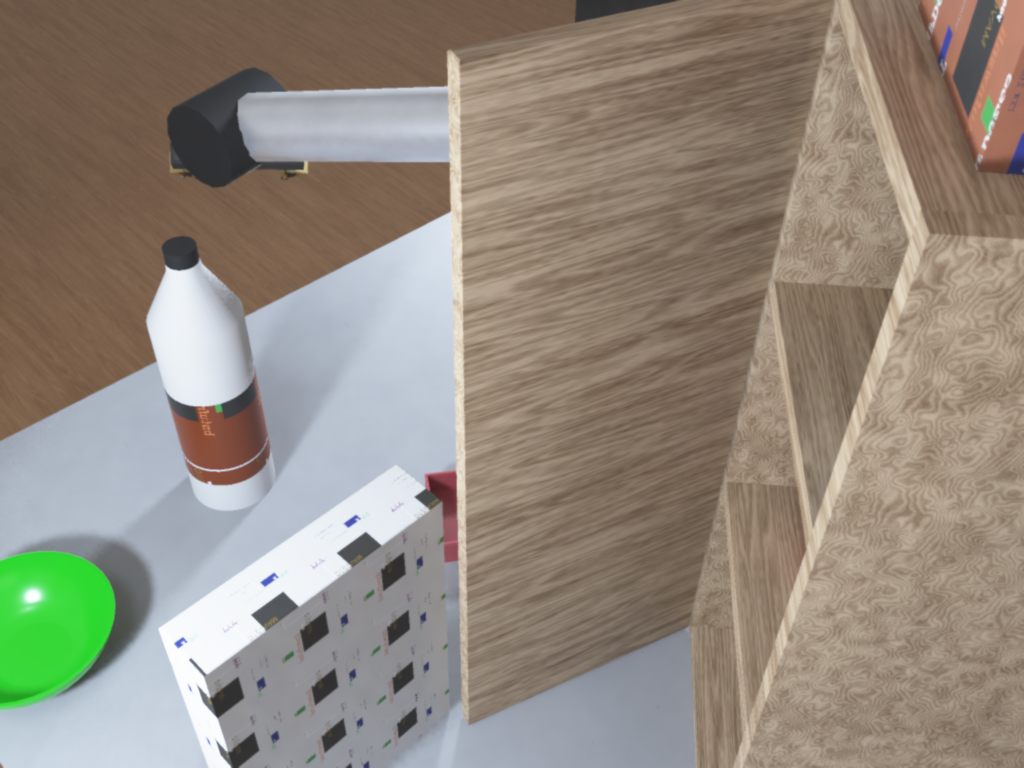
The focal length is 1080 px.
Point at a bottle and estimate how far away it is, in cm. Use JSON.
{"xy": [210, 381], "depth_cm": 101.4}
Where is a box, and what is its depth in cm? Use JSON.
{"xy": [324, 640], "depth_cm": 75.4}
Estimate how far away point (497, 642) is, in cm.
89.5
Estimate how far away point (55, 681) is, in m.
0.985
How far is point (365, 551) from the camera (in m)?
0.742
